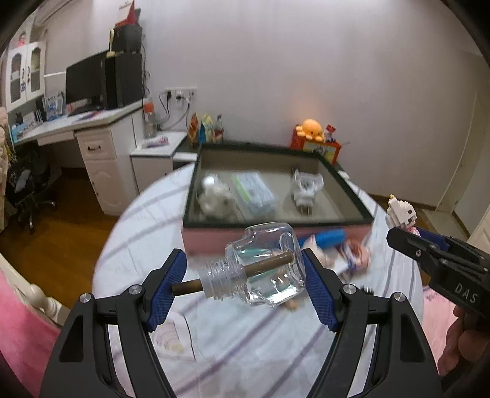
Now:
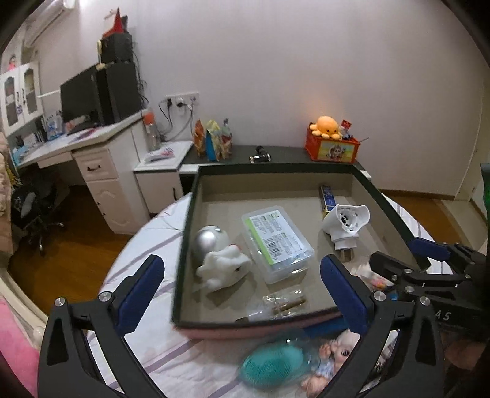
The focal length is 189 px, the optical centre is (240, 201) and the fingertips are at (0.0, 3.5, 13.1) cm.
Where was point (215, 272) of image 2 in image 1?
[211, 197]
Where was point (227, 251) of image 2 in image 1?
[220, 187]
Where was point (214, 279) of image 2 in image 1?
[210, 205]
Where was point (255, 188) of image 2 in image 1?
[242, 162]
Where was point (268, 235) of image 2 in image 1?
[248, 186]
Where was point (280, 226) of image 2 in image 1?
[257, 182]
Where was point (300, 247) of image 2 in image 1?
[270, 196]
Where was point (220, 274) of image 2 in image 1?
[214, 200]
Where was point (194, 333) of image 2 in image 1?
[194, 236]
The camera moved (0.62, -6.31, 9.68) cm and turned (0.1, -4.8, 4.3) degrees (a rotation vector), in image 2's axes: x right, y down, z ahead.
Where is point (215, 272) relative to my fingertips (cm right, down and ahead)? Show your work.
In image 1: (211, 197)
Lens distortion: small
Corrected for the turn = (211, 197) rotated by (-0.1, 4.8, -4.3) degrees = (227, 199)
Disparity in y = 199 − 272 = -73 px
Pixels from centre = 199 − 201 = -2 px
Depth = (focal length × move down − pixels from centre × move ahead) / disparity = (189 × (-6.31) − (-2) × 9.68) / (-73) = (-1192.59 − (-19.36)) / (-73) = -1173.23 / (-73) = 16.1 cm
Right of the camera ≈ -2.2 cm
Down from the camera ≈ 6.3 cm
Offset = (right, down, depth) − fingertips = (-2.2, 6.3, 16.1) − (0.0, 3.5, 13.1) = (-2.2, 2.8, 3.0) cm
Is that point where the fingertips would close? no
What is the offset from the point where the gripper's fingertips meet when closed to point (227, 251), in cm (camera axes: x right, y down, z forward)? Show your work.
In image 1: (220, 187)
Lens distortion: small
Corrected for the turn = (220, 187) rotated by (-0.1, 4.8, -4.3) degrees = (235, 188)
Disparity in y = 188 − 251 = -63 px
Pixels from centre = 188 − 201 = -13 px
Depth = (focal length × move down − pixels from centre × move ahead) / disparity = (189 × (-6.31) − (-13) × 9.68) / (-63) = (-1192.59 − (-125.84)) / (-63) = -1066.75 / (-63) = 16.9 cm
Right of the camera = (x − centre x) × depth / focal length = (227 − 240) × 16.9 / 189 = -1.2 cm
Down from the camera = (y − centre y) × depth / focal length = (251 − 201) × 16.9 / 189 = 4.5 cm
Offset = (right, down, depth) − fingertips = (-1.2, 4.5, 16.9) − (0.0, 3.5, 13.1) = (-1.2, 1.0, 3.8) cm
Is that point where the fingertips would close? no
